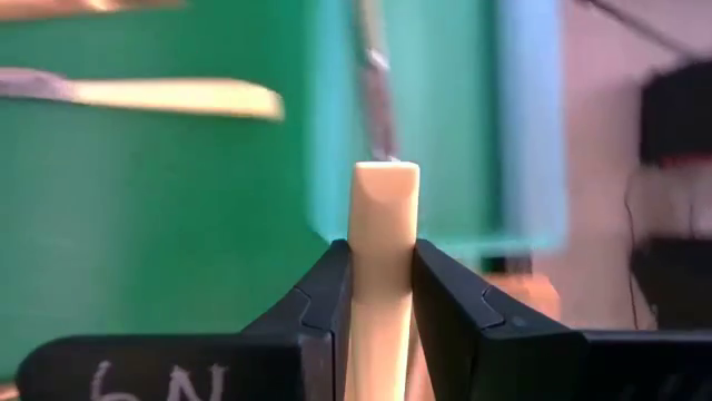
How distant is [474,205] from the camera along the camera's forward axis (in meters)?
0.307

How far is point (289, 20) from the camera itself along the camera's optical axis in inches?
9.80

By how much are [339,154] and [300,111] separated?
3.9 cm

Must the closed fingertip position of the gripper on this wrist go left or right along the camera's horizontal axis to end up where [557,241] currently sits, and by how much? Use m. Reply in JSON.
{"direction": "right", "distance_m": 0.142}

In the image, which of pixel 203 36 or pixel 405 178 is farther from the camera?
pixel 203 36

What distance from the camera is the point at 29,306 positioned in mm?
181

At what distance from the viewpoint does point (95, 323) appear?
0.193 metres

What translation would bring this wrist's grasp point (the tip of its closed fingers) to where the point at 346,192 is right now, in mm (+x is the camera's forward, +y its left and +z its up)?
(148, 17, 24)

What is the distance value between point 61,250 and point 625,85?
2.644 meters

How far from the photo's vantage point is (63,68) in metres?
0.191

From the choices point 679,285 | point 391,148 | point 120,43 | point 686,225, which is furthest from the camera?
point 686,225

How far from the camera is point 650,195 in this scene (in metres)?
2.084

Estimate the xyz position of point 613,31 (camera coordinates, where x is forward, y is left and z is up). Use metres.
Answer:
(2.074, -1.492, 0.976)

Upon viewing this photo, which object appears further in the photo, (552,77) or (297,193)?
(552,77)

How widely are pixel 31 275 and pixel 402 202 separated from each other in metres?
0.200

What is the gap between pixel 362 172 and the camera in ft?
0.315

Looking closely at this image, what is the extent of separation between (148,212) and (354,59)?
0.563 ft

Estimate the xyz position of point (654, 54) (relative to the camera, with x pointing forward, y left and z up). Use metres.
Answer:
(2.263, -1.887, 0.924)

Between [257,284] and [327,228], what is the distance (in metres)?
0.058

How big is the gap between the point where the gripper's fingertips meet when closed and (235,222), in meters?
0.146

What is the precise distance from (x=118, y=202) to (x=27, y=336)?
78mm

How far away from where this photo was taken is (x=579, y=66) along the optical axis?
188.0 cm

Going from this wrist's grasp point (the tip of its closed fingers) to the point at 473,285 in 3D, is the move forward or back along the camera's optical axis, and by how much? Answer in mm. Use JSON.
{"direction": "back", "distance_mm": 33}

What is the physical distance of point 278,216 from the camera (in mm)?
240

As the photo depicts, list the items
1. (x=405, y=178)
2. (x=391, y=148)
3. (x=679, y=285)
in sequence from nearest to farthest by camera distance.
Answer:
1. (x=405, y=178)
2. (x=391, y=148)
3. (x=679, y=285)

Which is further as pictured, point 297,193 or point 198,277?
point 297,193

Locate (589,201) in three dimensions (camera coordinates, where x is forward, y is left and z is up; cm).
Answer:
(183.0, -118.7, -0.3)
